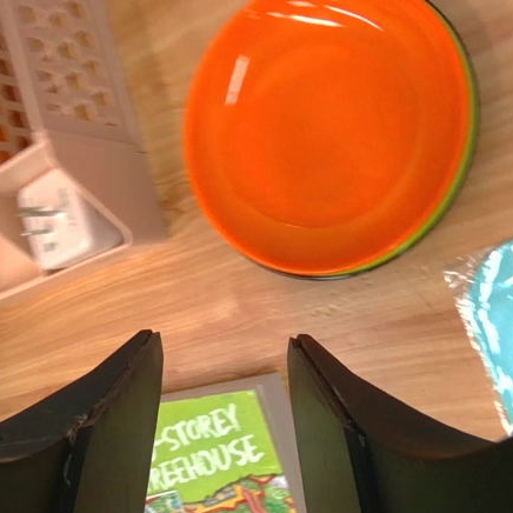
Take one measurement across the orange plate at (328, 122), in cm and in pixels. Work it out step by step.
True size: about 14.7 cm
Opposite edges: (185, 138), (470, 138)
Apparent size = 470 - 185 = 285 px
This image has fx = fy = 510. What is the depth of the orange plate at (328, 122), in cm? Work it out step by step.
Distance = focal length * true size / apparent size = 510 * 14.7 / 285 = 26.3 cm
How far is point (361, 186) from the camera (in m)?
0.263
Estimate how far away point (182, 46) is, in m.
0.326
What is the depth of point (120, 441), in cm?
9.6
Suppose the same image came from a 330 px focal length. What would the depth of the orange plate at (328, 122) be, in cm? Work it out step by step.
Distance = focal length * true size / apparent size = 330 * 14.7 / 285 = 17.0 cm
